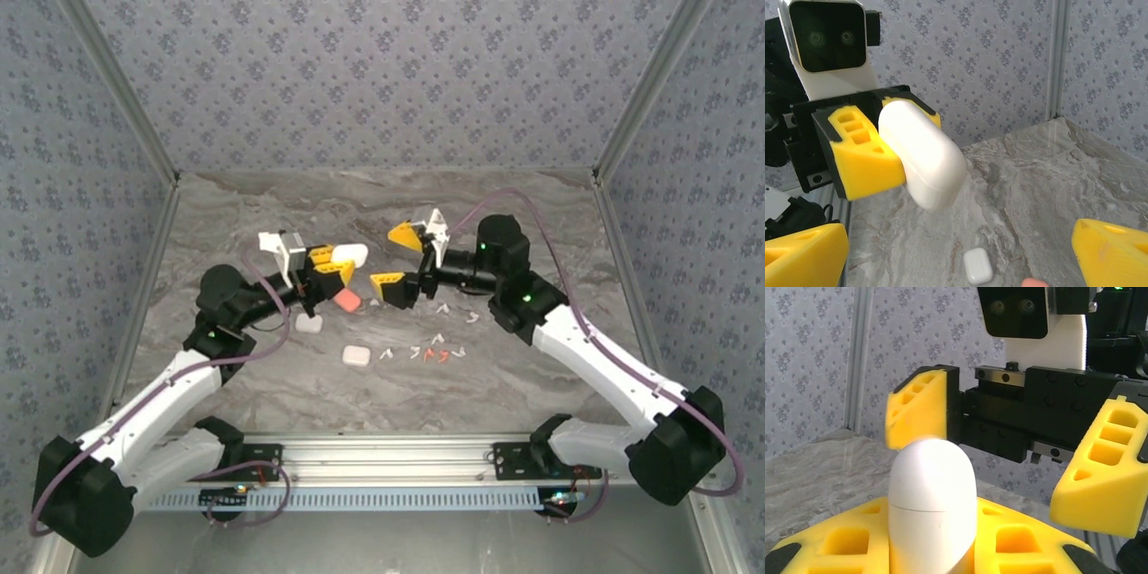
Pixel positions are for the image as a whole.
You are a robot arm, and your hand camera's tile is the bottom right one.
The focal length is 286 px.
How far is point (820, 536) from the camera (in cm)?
6.6
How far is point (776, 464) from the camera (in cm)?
66.4
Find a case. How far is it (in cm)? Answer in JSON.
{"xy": [932, 505], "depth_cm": 6.2}
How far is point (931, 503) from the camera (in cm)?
6.2
